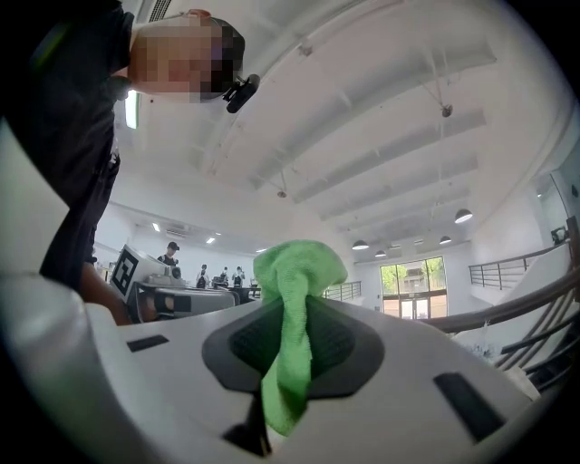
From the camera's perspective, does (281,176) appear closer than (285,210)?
Yes

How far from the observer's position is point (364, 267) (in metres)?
5.954

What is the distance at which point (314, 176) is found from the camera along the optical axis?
3.316 meters

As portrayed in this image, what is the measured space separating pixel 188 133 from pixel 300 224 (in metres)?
3.598

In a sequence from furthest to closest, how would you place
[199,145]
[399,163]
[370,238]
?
[370,238] → [399,163] → [199,145]

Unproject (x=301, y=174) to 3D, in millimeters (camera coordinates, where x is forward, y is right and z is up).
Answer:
(3230, 199, 1377)

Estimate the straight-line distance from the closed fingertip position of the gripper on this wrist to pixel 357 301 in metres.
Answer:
7.104

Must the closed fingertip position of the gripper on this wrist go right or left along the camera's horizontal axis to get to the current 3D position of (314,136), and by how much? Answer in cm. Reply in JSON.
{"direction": "right", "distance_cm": 39.5}

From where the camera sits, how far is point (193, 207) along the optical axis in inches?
93.70

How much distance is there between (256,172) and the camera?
2.976 meters

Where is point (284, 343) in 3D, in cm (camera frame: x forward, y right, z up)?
(9.4, -0.8, -9.4)

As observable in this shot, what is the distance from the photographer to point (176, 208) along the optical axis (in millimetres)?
2152

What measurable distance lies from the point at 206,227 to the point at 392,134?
4210 millimetres

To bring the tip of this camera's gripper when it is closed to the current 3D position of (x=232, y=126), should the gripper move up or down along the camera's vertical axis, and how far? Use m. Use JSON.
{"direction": "up", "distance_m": 1.659}

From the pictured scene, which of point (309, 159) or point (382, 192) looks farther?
point (382, 192)

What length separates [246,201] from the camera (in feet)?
10.478

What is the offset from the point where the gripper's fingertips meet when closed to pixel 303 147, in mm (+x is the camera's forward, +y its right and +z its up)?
(2243, 193, 1619)

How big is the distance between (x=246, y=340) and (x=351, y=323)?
0.057 metres

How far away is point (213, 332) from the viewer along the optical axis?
1.97 inches

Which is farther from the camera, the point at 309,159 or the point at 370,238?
the point at 370,238

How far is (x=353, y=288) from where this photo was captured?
5.820m

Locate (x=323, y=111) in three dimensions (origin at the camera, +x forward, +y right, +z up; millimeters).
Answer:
(1757, 476, 1909)

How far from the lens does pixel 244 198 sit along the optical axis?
3158 mm

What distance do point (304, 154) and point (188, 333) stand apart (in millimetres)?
3103

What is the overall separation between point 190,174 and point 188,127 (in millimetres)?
1007

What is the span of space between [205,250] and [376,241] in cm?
674.8

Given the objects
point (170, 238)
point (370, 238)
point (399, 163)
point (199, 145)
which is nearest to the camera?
point (199, 145)
